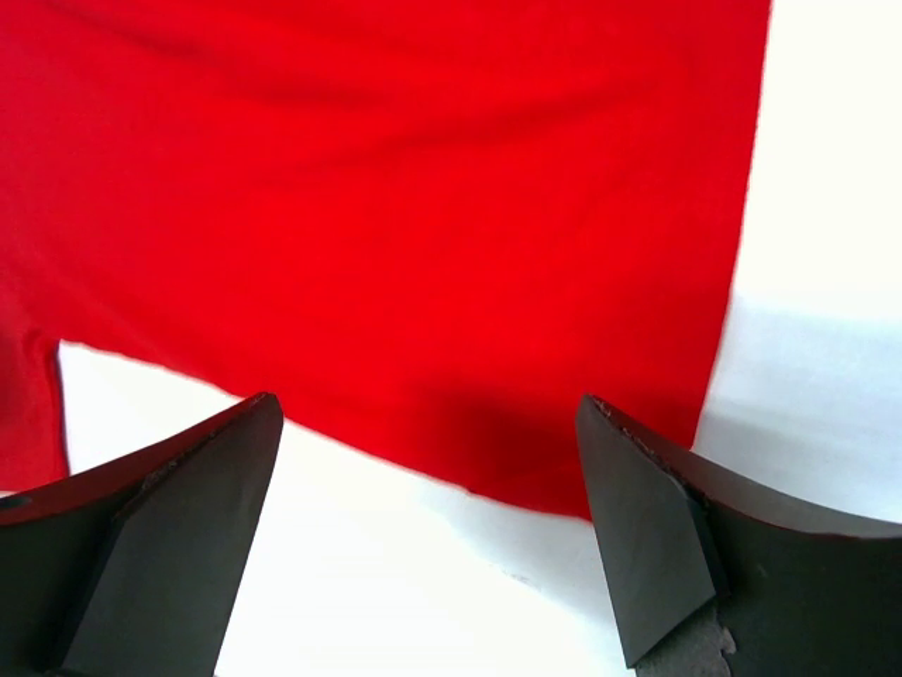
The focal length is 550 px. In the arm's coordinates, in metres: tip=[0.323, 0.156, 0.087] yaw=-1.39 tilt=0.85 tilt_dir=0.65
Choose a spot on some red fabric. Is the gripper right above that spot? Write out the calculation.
Red fabric: at (430, 222)
Where the gripper would land: (521, 364)
Gap right in the picture ~ -0.039 m
Gap up in the picture ~ 0.055 m
Picture right, in the arm's axes = (cos(yaw), sin(yaw)) = (cos(-1.39), sin(-1.39)) = (0.180, -0.984)
Picture up, in the arm's axes = (-sin(yaw), cos(yaw)) = (0.984, 0.180)
Move = gap right * picture right + gap up * picture up = -0.039 * (0.180, -0.984) + 0.055 * (0.984, 0.180) = (0.047, 0.048) m
New position = tip + move = (0.323, 0.156) + (0.047, 0.048) = (0.370, 0.204) m
Distance to move = sqrt(0.047**2 + 0.048**2) = 0.067 m
Lined up (within 0.02 m)? 0.067 >= 0.02, so no
